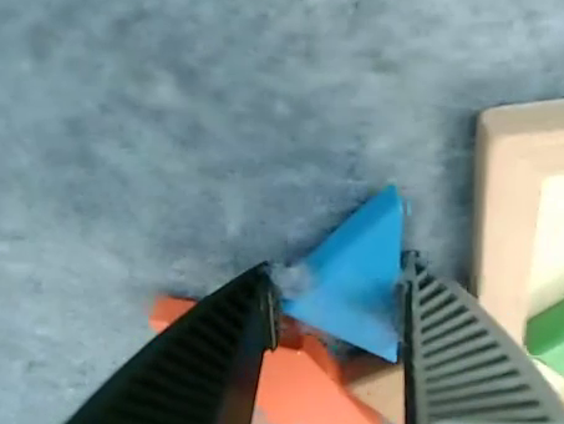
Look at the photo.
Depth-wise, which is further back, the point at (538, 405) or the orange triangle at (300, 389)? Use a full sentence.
Comparing how far the point at (538, 405) and the orange triangle at (300, 389) are from the camera, the farther is the orange triangle at (300, 389).
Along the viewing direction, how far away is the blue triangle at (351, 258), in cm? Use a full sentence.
The blue triangle at (351, 258) sits 10.9 centimetres from the camera.
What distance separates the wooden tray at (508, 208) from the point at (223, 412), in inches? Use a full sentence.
Taking depth into account, the wooden tray at (508, 208) and the point at (223, 412) are 2.4 inches apart.
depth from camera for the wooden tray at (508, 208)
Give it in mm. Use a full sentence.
From where the picture was taken, the wooden tray at (508, 208) is about 100 millimetres away.
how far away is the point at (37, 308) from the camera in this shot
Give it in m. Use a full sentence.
Along the camera's viewing axis, the point at (37, 308) is 0.132 metres out.
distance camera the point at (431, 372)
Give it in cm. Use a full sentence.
The distance from the camera to the point at (431, 372) is 8.8 centimetres.
